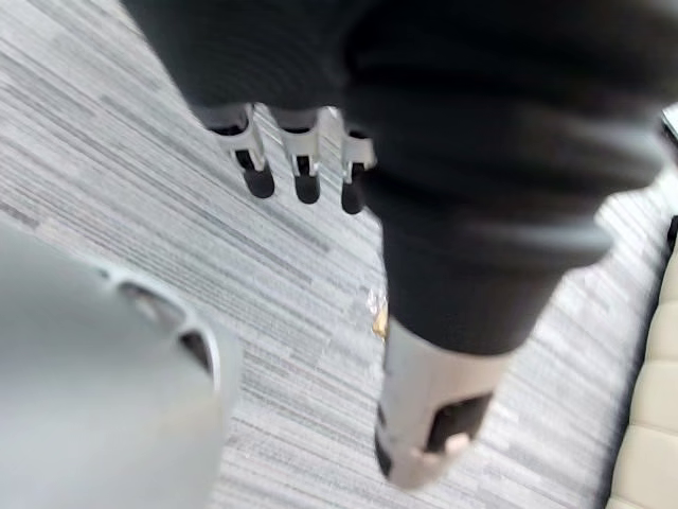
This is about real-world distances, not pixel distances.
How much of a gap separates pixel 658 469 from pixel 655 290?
0.515 metres

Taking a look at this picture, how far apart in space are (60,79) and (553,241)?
2.179 feet

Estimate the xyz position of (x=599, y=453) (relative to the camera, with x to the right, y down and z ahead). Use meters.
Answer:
(0.672, 0.501, 0.831)

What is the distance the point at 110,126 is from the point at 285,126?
0.493m

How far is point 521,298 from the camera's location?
5.3cm

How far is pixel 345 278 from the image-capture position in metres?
0.597

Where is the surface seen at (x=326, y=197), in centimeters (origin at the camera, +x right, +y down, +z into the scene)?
(-3.6, -12.5, 59.4)

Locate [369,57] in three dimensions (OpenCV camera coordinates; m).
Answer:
(0.003, -0.029, 0.045)

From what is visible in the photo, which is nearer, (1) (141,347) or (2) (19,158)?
(1) (141,347)

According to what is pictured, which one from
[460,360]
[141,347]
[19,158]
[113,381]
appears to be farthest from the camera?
[19,158]

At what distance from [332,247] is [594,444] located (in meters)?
0.881

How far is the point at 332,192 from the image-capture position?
23.53 inches

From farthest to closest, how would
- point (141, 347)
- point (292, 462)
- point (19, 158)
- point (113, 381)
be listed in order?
point (292, 462) → point (19, 158) → point (141, 347) → point (113, 381)

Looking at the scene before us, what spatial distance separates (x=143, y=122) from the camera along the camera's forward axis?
49.2cm

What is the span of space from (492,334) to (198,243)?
0.525m

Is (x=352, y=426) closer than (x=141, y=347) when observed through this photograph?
No

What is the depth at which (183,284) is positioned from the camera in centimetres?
49.7

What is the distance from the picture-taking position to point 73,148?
0.456m

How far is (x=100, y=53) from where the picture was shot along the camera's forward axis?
0.476 meters

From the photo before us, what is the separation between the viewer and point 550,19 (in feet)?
0.122

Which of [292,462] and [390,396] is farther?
[292,462]

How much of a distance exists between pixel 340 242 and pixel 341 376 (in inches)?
9.78

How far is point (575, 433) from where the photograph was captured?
80.3cm
